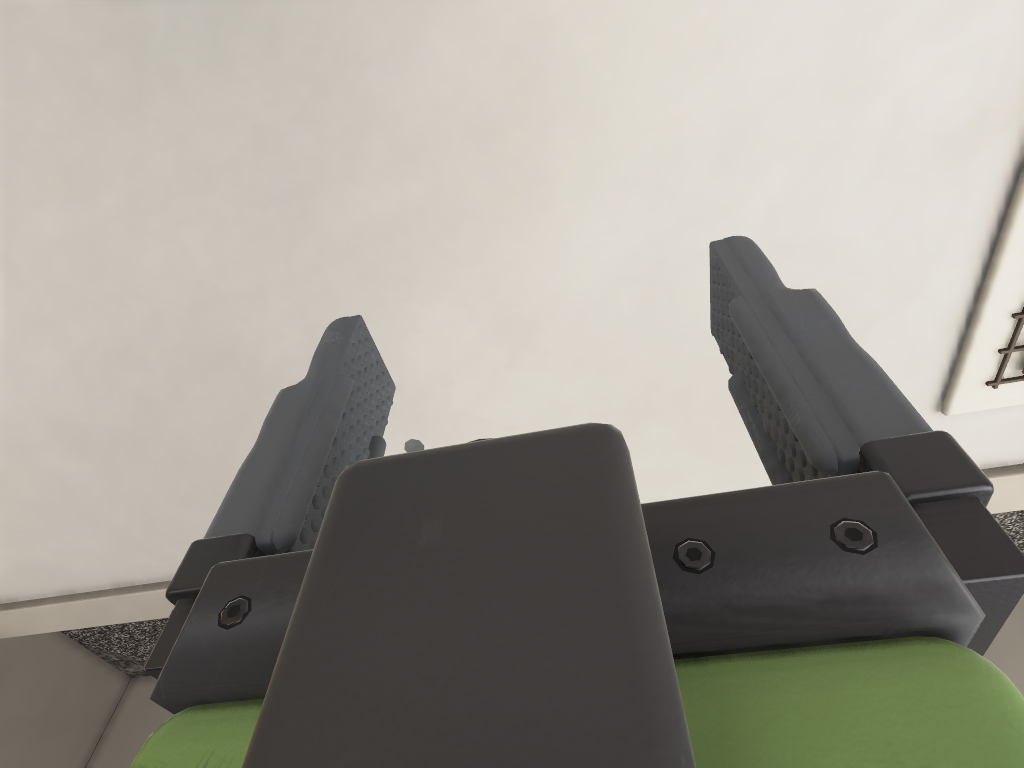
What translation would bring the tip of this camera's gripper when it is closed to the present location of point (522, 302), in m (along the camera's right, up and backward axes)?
(-0.002, 0.023, -0.120)

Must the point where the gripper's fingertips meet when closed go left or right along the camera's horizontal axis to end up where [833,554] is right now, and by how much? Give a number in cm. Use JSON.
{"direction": "right", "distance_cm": 2.9}

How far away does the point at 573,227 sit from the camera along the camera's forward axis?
0.827 ft

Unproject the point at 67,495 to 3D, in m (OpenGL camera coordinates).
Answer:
(-0.301, -0.076, -0.376)

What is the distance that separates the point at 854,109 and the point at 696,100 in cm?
6.3

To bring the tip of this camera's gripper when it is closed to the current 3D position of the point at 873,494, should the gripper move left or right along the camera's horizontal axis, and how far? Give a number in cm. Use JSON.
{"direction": "right", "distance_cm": 3.6}

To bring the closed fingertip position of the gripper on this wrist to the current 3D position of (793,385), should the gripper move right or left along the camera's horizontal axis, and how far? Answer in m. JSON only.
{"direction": "right", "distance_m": 0.042}

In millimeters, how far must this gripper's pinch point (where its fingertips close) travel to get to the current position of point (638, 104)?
120

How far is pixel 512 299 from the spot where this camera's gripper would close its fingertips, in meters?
0.12

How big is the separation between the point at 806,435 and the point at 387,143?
0.20m

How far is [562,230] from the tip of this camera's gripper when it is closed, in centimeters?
11.1

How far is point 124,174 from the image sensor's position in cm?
23.9

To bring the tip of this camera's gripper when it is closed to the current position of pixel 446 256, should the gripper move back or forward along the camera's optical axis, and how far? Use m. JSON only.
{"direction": "forward", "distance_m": 0.105}

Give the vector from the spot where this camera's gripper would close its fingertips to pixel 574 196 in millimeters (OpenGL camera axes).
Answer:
(20, 64, -86)

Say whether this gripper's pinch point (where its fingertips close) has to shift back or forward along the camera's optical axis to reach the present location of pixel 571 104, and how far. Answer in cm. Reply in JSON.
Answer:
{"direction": "forward", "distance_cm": 6.3}

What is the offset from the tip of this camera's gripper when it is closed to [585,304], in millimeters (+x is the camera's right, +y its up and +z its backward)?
(30, 22, -121)

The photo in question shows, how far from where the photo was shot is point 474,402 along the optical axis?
320 millimetres

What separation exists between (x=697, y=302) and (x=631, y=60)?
0.12 metres

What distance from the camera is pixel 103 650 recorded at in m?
2.12

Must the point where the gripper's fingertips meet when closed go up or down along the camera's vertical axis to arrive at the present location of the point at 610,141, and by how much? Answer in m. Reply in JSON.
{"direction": "up", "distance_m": 0.082}
